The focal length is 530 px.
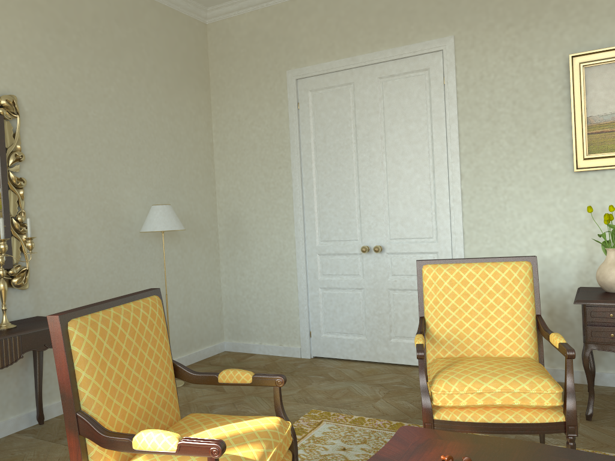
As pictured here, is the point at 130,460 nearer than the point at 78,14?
Yes

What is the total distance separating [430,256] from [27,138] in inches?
130

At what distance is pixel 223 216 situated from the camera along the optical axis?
5666 mm

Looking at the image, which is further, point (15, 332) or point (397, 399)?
point (397, 399)

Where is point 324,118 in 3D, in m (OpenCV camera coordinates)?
(0.16, -1.06, 5.05)

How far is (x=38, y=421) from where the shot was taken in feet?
12.3

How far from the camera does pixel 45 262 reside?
12.9 ft

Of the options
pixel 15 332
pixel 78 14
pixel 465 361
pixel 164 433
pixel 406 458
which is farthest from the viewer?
pixel 78 14

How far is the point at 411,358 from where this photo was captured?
4.73 meters

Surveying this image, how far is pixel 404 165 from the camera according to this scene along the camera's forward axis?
4.69 metres

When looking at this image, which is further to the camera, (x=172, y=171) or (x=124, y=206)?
(x=172, y=171)

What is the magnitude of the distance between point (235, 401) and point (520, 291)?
2.28 m

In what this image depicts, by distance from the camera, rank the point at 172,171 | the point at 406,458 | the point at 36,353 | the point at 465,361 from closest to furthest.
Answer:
the point at 406,458 → the point at 465,361 → the point at 36,353 → the point at 172,171

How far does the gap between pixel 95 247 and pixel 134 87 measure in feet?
4.88

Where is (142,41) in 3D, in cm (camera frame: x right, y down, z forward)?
(-150, -172, 484)

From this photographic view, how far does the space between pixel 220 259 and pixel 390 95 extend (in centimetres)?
245

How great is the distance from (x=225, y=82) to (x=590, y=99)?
342 cm

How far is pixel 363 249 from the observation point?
15.7 feet

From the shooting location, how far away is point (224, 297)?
5.70 metres

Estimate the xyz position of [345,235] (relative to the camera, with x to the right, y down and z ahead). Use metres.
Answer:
(0.36, 0.04, 5.00)

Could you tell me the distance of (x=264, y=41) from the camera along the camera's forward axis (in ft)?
17.5

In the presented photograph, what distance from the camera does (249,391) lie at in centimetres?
429

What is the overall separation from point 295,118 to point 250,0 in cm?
129
